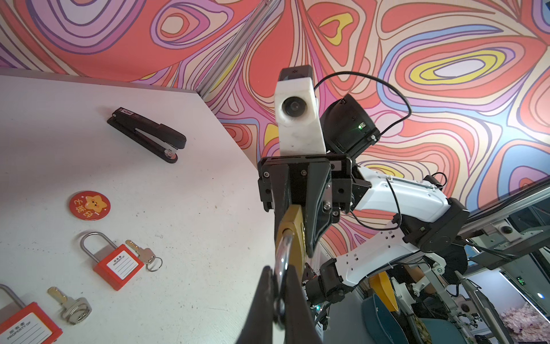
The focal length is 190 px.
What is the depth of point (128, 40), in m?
0.468
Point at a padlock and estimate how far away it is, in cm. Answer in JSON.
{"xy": [121, 264], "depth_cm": 28.2}
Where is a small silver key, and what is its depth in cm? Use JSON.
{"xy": [77, 311], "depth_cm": 23.9}
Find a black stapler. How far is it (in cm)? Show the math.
Pixel: (153, 135)
Opposite edges: (140, 144), (153, 121)
Apparent size = √((153 − 140)² + (144 − 121)²) = 26 px
Actual size ≈ 6.1 cm
Depth = focal length × actual size ÷ apparent size = 190 × 6.1 ÷ 26 = 44.6 cm
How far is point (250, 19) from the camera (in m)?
0.704
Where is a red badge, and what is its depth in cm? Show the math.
Pixel: (88, 203)
Opposite edges: (89, 191), (89, 220)
Apparent size = 220 − 191 = 29 px
Actual size ≈ 4.7 cm
Depth = focal length × actual size ÷ apparent size = 190 × 4.7 ÷ 29 = 30.8 cm
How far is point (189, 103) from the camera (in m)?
0.696
